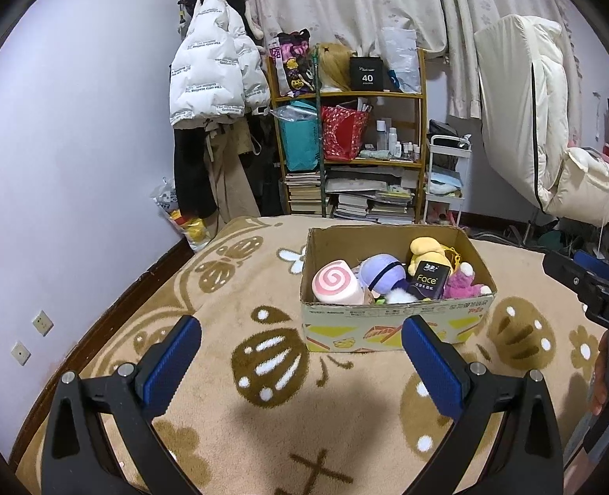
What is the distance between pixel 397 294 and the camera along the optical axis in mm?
277

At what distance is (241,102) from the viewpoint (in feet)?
2.574

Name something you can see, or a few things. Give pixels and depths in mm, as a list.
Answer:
- yellow plush (427, 249): 330 mm
- wooden shelf (383, 163): 1022 mm
- purple round plush (384, 272): 318 mm
- magenta plush (462, 284): 250 mm
- cardboard box (391, 329): 263 mm
- pink swirl roll plush (335, 283): 278 mm

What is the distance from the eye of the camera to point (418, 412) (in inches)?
8.67

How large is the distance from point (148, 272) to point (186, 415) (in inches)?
43.09

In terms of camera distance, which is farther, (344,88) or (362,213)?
(362,213)

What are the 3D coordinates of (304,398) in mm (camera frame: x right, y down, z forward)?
(0, 187, 259)

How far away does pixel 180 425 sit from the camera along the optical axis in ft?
0.711

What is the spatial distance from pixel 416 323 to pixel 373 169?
112.4 cm

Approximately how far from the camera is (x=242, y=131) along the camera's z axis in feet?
3.477

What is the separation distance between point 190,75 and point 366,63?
0.714 meters

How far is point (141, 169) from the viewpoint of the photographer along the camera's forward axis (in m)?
0.951

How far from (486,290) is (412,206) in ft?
3.322

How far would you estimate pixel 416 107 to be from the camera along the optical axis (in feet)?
3.145

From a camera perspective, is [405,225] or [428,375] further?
[405,225]

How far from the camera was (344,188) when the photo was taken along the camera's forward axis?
3.790ft

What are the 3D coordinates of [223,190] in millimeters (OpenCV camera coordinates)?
(-406, -289, 1148)

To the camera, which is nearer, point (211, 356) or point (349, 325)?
point (349, 325)
